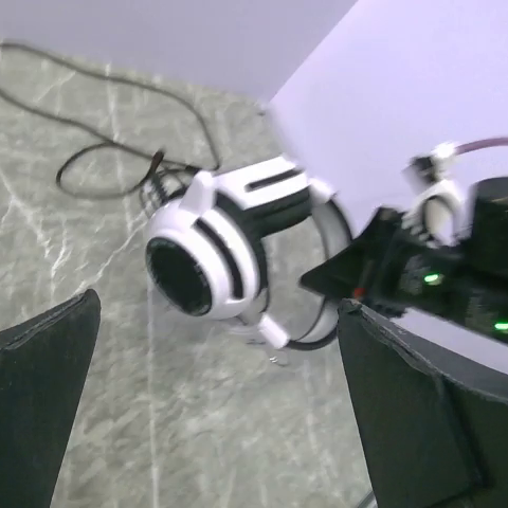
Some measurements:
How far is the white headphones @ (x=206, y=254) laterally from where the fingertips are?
1.3 centimetres to the left
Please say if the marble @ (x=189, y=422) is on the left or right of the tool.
left
